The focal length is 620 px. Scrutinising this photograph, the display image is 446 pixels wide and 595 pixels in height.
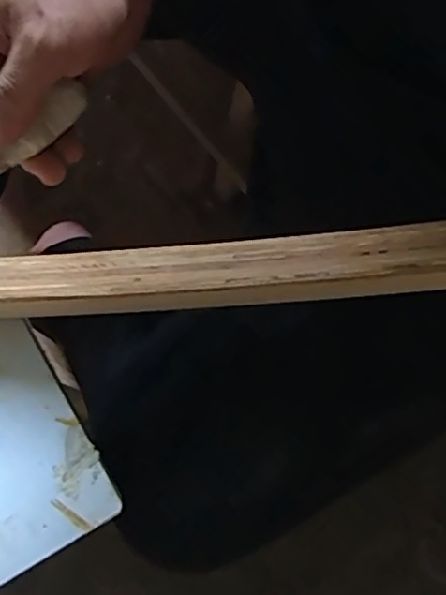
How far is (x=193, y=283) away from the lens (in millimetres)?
314

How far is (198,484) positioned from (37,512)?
3.68 inches

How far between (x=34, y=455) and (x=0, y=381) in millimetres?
47

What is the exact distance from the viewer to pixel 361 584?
1.104 metres

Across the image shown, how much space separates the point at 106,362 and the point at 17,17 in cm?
25.8

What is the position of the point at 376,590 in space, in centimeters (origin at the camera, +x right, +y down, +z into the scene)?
(26.8, 51.5, 109.6)

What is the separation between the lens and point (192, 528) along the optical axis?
0.358 m

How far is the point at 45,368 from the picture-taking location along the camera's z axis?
35.3cm

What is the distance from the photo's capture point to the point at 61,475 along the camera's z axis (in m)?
0.344

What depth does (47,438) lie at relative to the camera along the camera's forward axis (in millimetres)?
346

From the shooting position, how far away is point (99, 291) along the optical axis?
31.7cm

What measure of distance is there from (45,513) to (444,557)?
1.000 meters

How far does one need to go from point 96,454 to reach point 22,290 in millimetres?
104

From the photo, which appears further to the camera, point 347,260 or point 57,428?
point 57,428

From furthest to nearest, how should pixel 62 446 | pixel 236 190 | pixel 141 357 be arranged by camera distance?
pixel 236 190 > pixel 141 357 > pixel 62 446

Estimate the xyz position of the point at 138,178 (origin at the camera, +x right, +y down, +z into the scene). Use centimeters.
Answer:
(-15.9, -22.3, 115.3)

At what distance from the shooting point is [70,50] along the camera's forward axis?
0.293 metres

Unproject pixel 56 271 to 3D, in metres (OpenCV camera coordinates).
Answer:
(-0.087, -0.014, 0.320)

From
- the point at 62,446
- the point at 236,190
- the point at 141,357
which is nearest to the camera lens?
the point at 62,446

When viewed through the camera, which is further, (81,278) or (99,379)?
(99,379)

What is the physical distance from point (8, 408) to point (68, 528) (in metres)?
0.075

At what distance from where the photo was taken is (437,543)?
44.77 inches

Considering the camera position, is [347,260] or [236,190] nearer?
[347,260]
